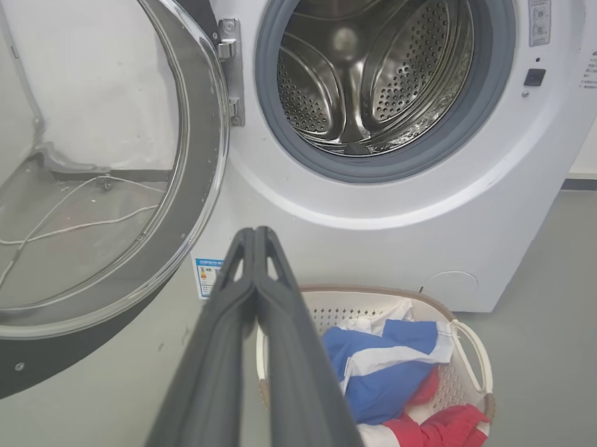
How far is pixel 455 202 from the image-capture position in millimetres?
551

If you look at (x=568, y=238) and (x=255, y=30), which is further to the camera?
(x=568, y=238)

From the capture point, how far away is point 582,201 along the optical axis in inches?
44.68

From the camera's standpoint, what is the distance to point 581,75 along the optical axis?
431mm

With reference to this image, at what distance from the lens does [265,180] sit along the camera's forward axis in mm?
542

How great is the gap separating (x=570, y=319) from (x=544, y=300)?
0.195 ft

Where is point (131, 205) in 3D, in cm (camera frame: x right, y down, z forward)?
(-17.4, -1.9, 32.6)

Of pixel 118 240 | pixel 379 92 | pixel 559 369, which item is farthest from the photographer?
pixel 379 92

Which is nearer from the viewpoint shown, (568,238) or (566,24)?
(566,24)

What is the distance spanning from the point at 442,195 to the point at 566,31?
0.264m

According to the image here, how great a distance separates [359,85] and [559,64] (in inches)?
17.70

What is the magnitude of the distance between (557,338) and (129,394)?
0.839 meters

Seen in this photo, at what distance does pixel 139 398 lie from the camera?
546 mm

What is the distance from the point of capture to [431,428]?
0.383 meters

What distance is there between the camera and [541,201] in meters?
0.544

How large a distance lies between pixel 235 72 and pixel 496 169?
1.388ft

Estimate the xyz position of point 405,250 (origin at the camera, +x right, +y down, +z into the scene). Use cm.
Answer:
(19.0, 4.8, 60.4)

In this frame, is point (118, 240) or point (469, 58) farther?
point (469, 58)

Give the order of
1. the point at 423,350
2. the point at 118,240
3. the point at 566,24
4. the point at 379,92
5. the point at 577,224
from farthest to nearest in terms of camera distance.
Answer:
the point at 577,224, the point at 379,92, the point at 423,350, the point at 566,24, the point at 118,240

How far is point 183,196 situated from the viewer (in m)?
0.357

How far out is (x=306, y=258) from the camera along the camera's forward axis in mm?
617

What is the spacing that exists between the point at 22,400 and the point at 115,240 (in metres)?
0.467

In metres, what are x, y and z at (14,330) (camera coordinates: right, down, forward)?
(-0.175, 0.066, 0.184)
